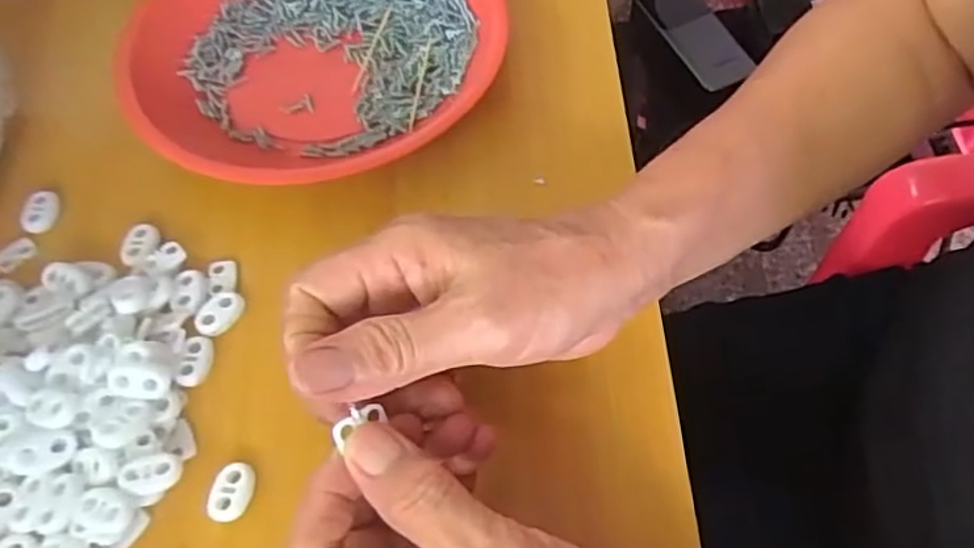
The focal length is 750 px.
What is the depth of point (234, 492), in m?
0.293
